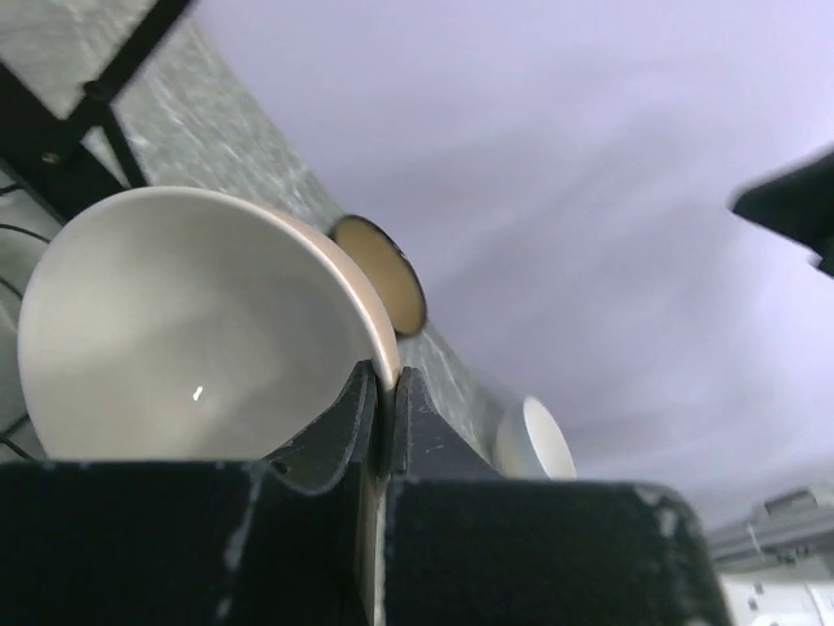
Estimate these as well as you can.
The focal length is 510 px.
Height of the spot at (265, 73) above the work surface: 0.7 in
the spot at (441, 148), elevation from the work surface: 5.1 in
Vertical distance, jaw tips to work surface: 7.3 in
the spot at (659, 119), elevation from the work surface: 13.0 in
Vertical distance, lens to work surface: 10.3 in
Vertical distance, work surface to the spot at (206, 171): 0.0 in
